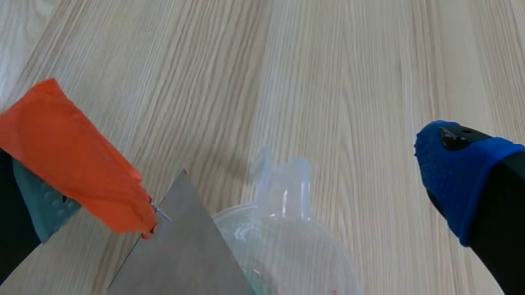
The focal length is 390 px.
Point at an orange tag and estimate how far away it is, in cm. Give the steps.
Position in the image: (45, 132)
Edges: (56, 189), (109, 142)
Apparent size = sqrt((109 - 56)**2 + (189 - 142)**2) = 71 px
Physical size ~ 1.4 cm
Depth = focal length * physical size / apparent size = 390 * 1.4 / 71 = 7.7 cm
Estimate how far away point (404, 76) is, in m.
0.392
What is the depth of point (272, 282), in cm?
26.1
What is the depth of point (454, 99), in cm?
40.2
